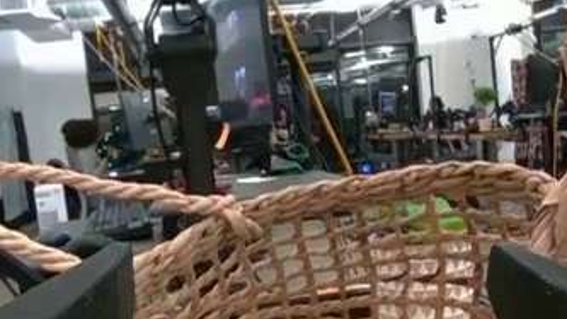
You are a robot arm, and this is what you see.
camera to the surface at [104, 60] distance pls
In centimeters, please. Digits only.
528
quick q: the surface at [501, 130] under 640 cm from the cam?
Yes.
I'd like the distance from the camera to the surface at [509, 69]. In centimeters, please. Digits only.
548
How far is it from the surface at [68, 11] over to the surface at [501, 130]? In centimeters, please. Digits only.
422
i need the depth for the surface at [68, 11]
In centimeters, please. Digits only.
531
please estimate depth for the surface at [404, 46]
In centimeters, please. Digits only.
568
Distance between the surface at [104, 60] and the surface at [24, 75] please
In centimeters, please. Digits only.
78
